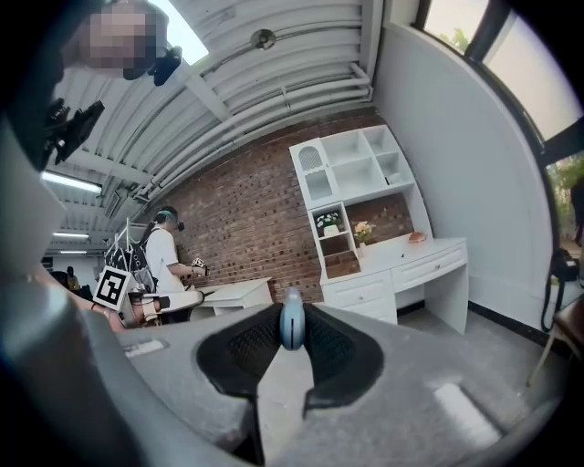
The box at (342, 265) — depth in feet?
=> 2.4 feet.
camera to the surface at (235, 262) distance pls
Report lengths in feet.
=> 5.2 feet.
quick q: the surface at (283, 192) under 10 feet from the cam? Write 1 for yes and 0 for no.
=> 1
